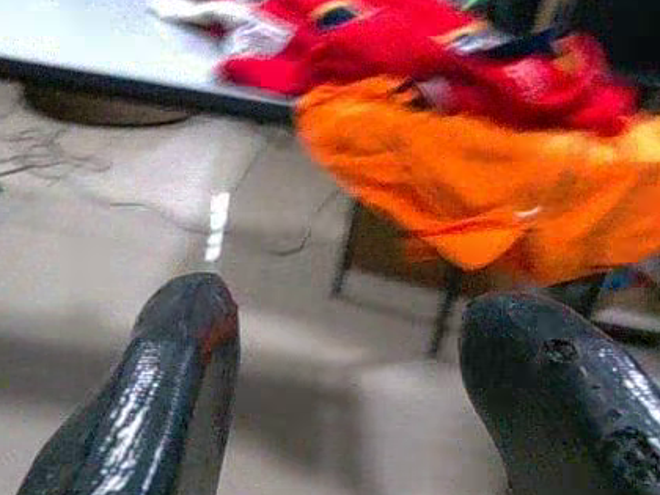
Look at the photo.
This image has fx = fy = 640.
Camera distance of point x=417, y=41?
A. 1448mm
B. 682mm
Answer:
B. 682mm
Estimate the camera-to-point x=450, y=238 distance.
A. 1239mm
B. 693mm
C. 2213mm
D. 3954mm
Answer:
B. 693mm
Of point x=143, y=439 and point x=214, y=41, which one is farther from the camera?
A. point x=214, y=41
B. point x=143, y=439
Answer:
A. point x=214, y=41
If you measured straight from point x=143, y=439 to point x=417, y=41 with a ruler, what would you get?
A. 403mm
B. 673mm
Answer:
B. 673mm
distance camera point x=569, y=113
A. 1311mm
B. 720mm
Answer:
B. 720mm
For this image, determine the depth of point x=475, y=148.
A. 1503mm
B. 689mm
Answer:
B. 689mm
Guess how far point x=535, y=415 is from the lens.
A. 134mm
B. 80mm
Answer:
B. 80mm
